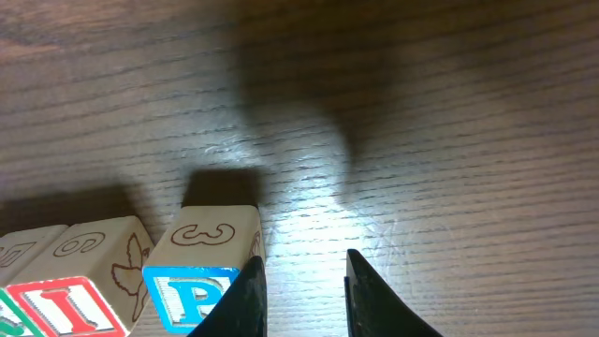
Once the image is turned upside down by a half-turn rotation, is the block near [207, 246] on the right or left of the wooden cube near [23, 243]?
=> Left.
Counting the wooden cube near [23, 243] and the block near [207, 246], how many lie further right in the image than the block near [207, 246]: none or one?
=> None.
